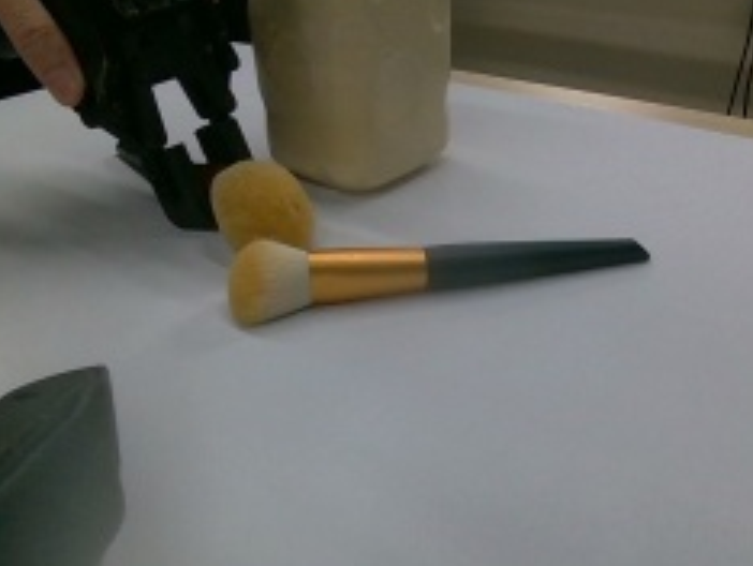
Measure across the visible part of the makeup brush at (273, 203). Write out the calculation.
Real span ~ 4.1 cm
Edges: (214, 207), (307, 202)
Span in the image = sqrt((307 - 214)**2 + (207 - 202)**2) = 93 px
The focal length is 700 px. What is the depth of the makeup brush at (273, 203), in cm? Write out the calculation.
Depth = focal length * real span / span in the image = 700 * 4.1 / 93 = 30.9 cm
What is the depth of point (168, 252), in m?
0.320
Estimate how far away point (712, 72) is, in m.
1.365
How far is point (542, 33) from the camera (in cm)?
152.2
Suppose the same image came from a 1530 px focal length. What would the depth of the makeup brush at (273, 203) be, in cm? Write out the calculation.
Depth = focal length * real span / span in the image = 1530 * 4.1 / 93 = 67.5 cm
